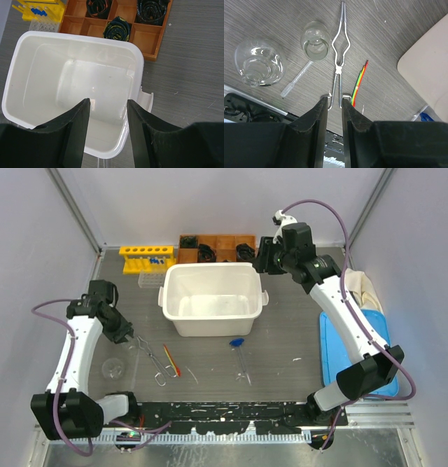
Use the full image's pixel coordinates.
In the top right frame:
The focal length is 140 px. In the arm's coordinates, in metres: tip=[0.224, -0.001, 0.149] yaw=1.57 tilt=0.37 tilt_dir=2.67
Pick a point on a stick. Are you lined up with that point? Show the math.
Stick: pixel (359, 82)
Going straight down, the gripper lands at: (322, 55)
Error right in the image ≈ 0.081 m
Error up in the image ≈ -0.064 m
Image right, in the arm's axes = (cos(yaw), sin(yaw)) = (cos(1.57), sin(1.57)) = (0.001, 1.000)
Image up, in the arm's axes = (-sin(yaw), cos(yaw)) = (-1.000, 0.001)
Move = error right × image right + error up × image up = 0.081 × (0.001, 1.000) + (-0.064) × (-1.000, 0.001) = (0.064, 0.081) m
Goal = tip + move = (0.224, -0.001) + (0.064, 0.081) = (0.288, 0.080) m
Length of the move = √(0.064² + 0.081²) = 0.103 m
Lined up (within 0.02 m)? 0.103 ≥ 0.02, so no
